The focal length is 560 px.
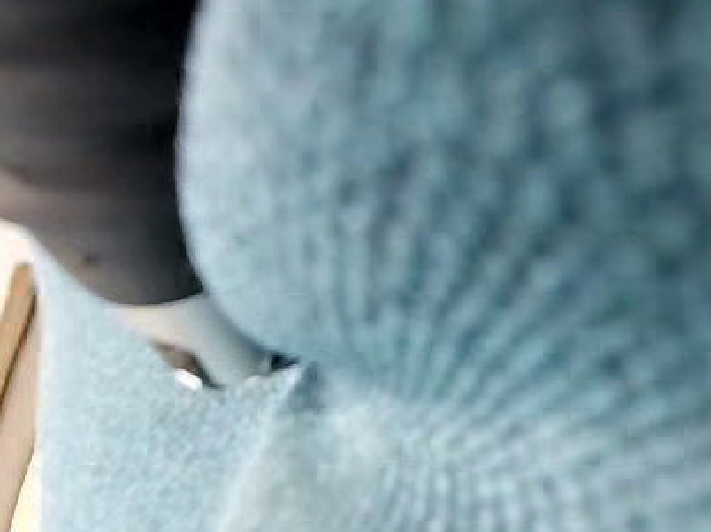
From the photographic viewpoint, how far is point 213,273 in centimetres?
7.3

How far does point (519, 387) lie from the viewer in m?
0.06

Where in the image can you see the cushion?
(607,227)

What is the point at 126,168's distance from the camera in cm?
7.0

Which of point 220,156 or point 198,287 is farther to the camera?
point 198,287

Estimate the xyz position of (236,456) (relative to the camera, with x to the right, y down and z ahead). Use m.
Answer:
(-0.019, 0.031, 0.096)

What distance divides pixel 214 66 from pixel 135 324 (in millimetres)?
48

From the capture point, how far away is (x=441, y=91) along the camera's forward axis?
5.4cm

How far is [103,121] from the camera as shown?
6.3 cm

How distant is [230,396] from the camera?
0.10 meters

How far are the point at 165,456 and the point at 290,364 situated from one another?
33 millimetres

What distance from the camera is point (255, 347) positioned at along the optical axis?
9.2 cm

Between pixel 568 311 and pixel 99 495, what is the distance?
4.07 inches

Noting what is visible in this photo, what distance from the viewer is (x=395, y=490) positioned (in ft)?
0.24

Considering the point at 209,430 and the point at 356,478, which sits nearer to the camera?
the point at 356,478

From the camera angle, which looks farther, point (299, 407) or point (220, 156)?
point (299, 407)

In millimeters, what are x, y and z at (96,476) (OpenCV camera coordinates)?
(-50, 41, 117)

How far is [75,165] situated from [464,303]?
48 mm
